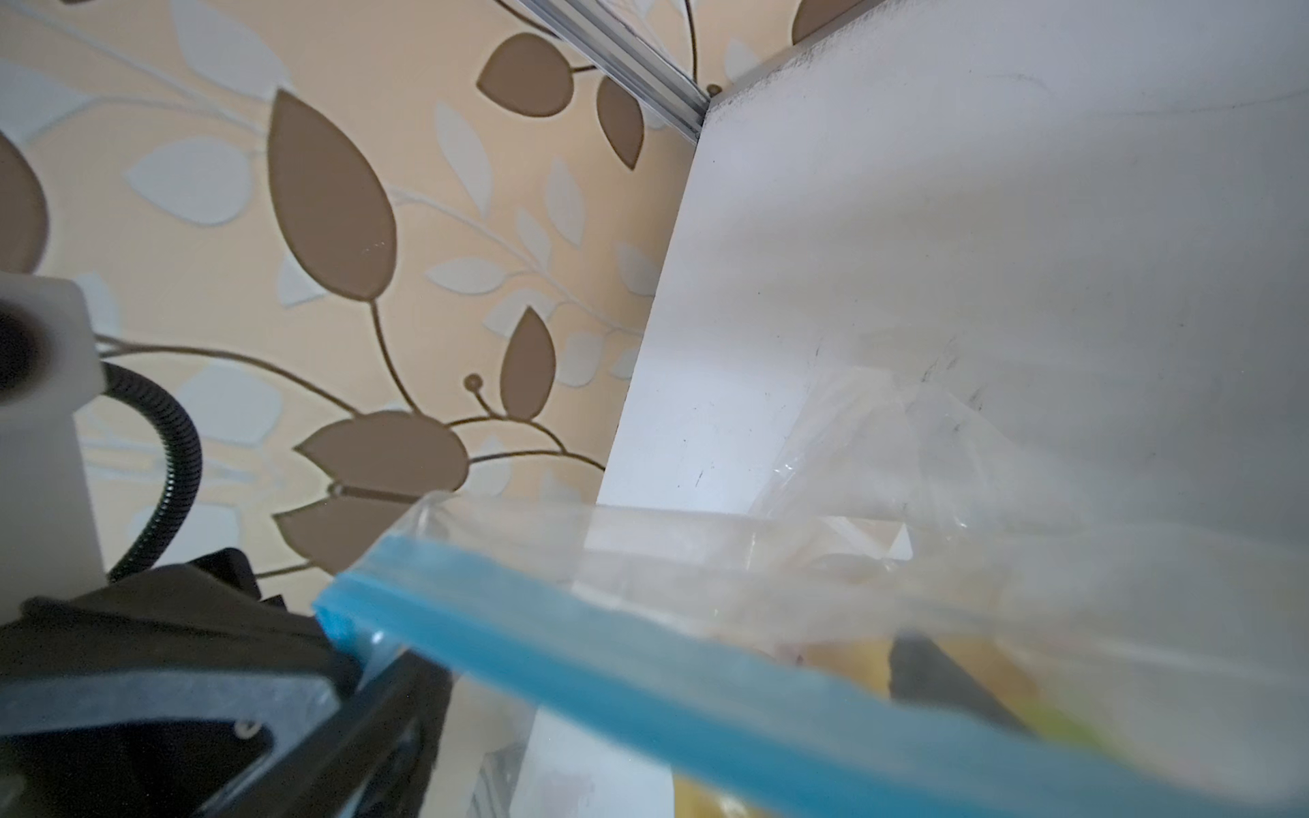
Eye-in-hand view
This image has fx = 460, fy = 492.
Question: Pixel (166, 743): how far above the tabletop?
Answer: Its height is 9.6 in.

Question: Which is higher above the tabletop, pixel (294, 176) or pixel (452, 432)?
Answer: Pixel (294, 176) is higher.

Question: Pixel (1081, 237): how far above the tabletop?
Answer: It's 0.0 in up.

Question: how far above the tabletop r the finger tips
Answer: The drop is 6.5 in.

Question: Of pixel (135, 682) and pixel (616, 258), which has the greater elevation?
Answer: It's pixel (135, 682).

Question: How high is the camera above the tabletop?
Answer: It's 9.1 in up.

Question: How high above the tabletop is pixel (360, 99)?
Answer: It's 11.1 in up.

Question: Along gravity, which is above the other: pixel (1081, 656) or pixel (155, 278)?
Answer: It's pixel (155, 278).

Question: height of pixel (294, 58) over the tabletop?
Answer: Its height is 12.8 in.

